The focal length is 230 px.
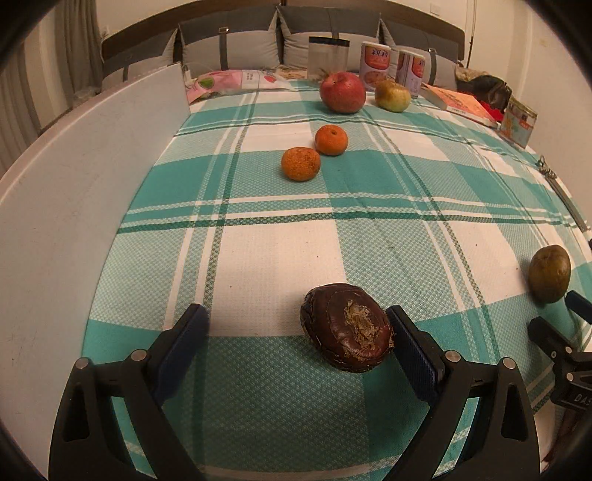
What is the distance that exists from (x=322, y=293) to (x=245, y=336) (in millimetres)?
45

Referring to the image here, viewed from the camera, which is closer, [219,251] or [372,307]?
[372,307]

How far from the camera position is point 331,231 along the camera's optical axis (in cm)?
14.8

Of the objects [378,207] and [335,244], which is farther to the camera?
[378,207]

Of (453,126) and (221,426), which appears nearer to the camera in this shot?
(221,426)

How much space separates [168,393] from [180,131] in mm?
321

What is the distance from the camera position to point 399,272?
0.128 metres

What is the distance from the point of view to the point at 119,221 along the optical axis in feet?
0.511

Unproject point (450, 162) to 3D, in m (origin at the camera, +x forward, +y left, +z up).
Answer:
(0.217, -0.193, 0.101)

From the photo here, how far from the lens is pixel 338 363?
8.2 cm

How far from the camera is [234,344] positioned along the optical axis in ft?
0.341

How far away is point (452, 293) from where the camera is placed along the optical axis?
11.6 centimetres

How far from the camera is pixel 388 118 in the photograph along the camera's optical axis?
0.287 m

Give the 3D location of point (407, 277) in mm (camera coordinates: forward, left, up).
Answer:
(125, -69, -20)

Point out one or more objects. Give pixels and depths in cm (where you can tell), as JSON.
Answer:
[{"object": "white board", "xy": [93, 155]}, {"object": "red apple", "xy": [342, 91], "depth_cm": 24.9}, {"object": "clear jar", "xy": [328, 56]}, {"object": "snack bag", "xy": [229, 81], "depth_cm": 34.7}, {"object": "green-yellow apple", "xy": [392, 95], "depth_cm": 28.6}, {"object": "dark brown wrinkled fruit", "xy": [346, 328], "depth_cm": 8.6}]

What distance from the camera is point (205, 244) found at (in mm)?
143

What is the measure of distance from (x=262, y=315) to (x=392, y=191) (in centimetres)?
14.1
